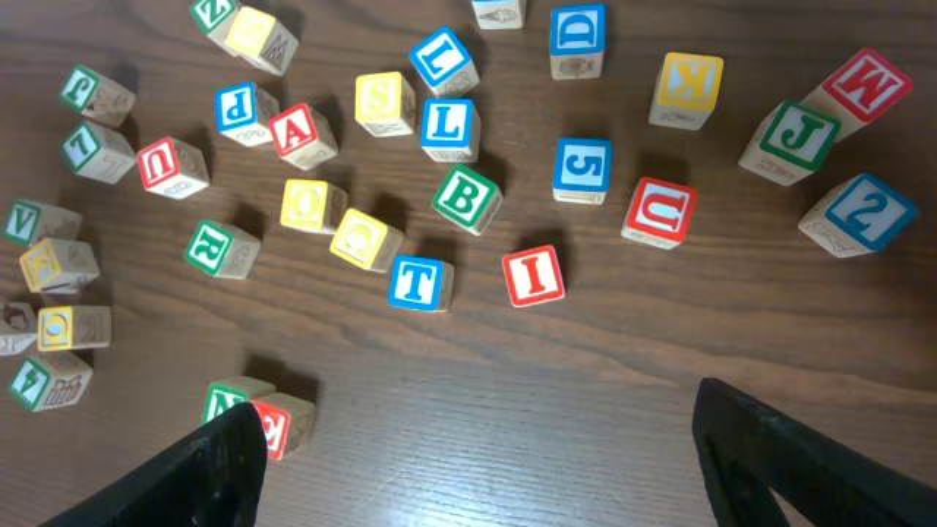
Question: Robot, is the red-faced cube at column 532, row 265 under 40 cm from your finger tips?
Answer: yes

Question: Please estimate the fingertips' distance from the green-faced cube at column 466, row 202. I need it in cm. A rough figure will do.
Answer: 19

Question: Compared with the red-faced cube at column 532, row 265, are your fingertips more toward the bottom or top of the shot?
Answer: bottom

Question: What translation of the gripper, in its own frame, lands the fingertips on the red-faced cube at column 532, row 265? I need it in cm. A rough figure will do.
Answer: right by 4 / down by 4 / forward by 17

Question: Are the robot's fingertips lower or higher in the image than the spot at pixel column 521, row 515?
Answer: higher

